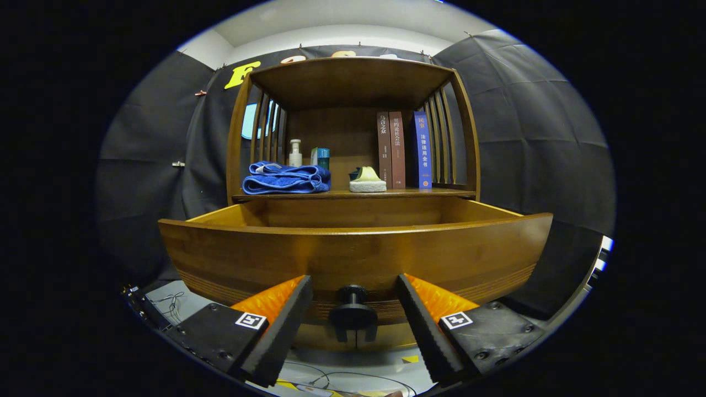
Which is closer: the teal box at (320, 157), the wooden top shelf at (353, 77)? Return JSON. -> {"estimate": "wooden top shelf"}
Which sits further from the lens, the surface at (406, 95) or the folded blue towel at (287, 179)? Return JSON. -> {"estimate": "surface at (406, 95)"}
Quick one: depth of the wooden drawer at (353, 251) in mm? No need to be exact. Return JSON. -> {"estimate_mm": 130}
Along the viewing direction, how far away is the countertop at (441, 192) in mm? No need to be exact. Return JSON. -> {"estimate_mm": 335}
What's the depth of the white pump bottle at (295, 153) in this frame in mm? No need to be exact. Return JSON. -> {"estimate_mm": 533}
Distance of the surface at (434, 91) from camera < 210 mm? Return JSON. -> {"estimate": false}
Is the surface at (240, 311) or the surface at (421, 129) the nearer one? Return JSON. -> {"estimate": "surface at (240, 311)"}
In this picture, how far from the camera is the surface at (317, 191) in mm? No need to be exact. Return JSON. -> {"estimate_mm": 346}
